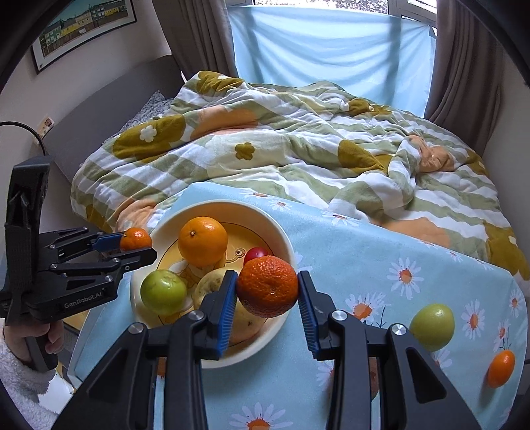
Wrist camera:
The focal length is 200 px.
Not the length, the width: how wide is the big orange @ <267, 282>?
a: 34 mm b: 58 mm

a

Say the depth of the flowered quilt @ <317, 145>.
a: 131 mm b: 279 mm c: 593 mm d: 1259 mm

c

